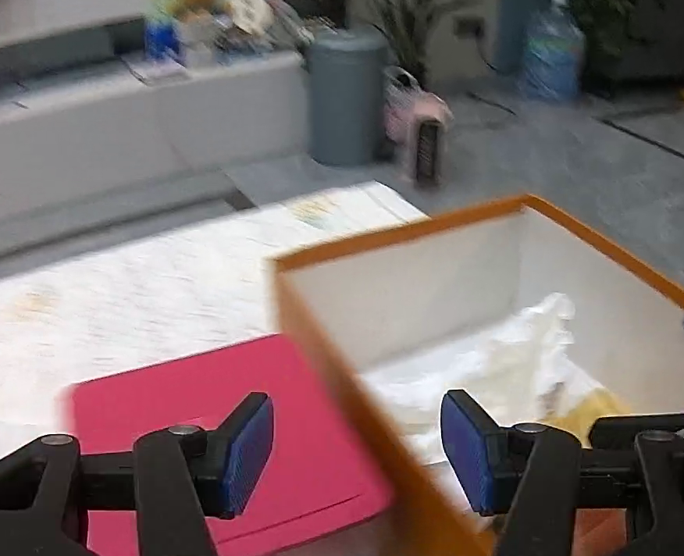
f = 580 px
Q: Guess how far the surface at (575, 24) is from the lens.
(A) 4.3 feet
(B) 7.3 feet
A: B
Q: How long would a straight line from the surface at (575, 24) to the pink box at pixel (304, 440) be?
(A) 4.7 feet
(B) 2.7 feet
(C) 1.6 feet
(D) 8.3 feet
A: D
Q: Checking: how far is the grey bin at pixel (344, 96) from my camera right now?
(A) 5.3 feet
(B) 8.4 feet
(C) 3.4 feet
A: A
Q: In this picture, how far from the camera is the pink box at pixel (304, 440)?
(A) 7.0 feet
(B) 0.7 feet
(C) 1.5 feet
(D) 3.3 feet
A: B
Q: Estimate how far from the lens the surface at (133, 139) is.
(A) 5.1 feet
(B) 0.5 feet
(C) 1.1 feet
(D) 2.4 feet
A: A
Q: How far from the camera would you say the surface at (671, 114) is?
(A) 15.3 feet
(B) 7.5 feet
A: B
